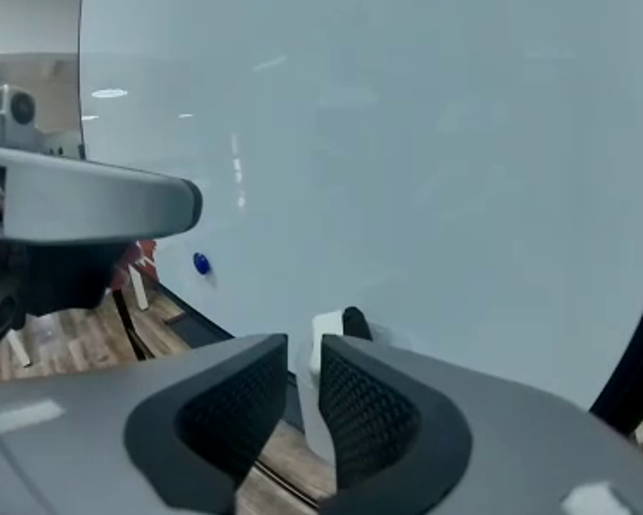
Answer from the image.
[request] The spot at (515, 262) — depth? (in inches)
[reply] 5.2 inches
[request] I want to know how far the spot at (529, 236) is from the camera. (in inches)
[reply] 4.8 inches
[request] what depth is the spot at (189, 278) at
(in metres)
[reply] 0.368 metres
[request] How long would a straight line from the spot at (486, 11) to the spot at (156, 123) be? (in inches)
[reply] 15.2 inches
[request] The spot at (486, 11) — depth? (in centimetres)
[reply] 8.6 centimetres
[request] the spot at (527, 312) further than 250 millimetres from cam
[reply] no
